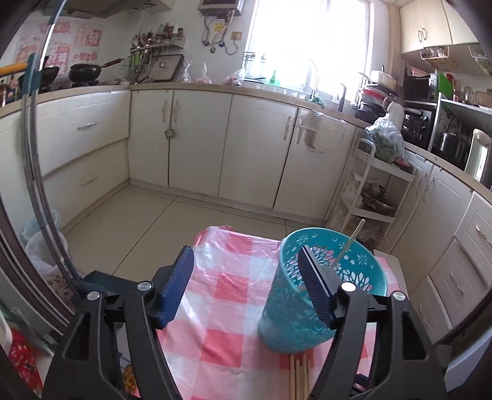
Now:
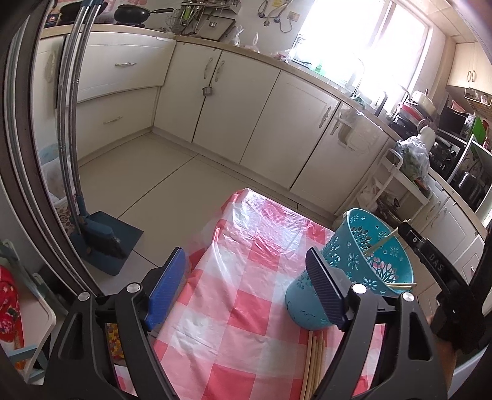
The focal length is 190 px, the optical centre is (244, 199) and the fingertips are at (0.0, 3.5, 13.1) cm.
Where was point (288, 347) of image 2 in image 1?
[268, 375]
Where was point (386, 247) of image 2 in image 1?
[352, 257]
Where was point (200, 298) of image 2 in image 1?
[171, 340]
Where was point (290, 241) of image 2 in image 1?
[259, 270]
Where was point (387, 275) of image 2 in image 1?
[360, 286]
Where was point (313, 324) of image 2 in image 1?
[293, 347]
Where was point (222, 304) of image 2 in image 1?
[193, 343]
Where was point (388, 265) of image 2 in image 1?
[360, 275]
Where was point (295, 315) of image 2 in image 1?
[268, 344]
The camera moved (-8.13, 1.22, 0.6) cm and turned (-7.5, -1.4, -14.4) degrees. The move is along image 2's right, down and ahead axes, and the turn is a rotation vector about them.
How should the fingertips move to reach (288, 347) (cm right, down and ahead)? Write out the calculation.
In image 1: (268, 375)
Lens distortion: too large to triangulate
Depth by eye ≈ 19.6 cm
Right of the camera ≈ 6.1 cm
Down from the camera ≈ 20.2 cm
Offset = (right, down, depth) - fingertips = (6.1, 20.2, 19.6) - (0.0, 3.5, 13.1) = (6.1, 16.7, 6.5) cm
Between the fingers? no
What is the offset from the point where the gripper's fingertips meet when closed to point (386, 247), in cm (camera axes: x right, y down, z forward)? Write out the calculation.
In image 1: (352, 257)
Lens distortion: too large to triangulate
Depth by eye ≈ 21.6 cm
Right of the camera ≈ 21.1 cm
Down from the camera ≈ 7.1 cm
Offset = (right, down, depth) - fingertips = (21.1, 7.1, 21.6) - (0.0, 3.5, 13.1) = (21.1, 3.6, 8.5) cm
Between the fingers? no
